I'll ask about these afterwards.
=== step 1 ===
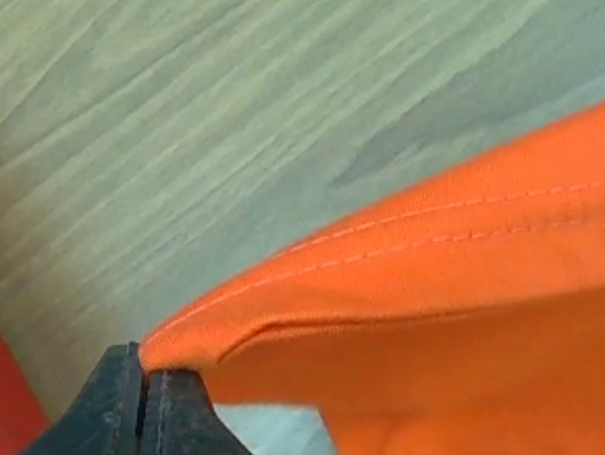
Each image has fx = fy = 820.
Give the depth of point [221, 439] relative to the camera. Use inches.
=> 3.8 inches
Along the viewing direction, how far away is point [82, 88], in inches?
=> 12.2 inches
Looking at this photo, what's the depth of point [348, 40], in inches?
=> 11.5 inches
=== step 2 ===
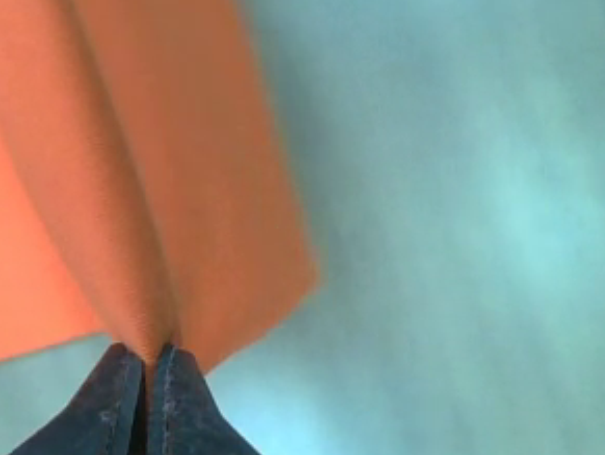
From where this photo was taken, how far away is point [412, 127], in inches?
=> 11.4 inches
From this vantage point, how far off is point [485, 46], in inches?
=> 11.4 inches
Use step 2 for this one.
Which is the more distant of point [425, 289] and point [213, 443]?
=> point [425, 289]
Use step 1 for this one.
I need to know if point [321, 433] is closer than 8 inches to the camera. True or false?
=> false
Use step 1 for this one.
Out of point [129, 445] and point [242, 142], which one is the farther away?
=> point [242, 142]
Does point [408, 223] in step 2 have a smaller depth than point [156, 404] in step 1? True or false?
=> false
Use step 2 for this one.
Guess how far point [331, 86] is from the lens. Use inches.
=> 11.4 inches
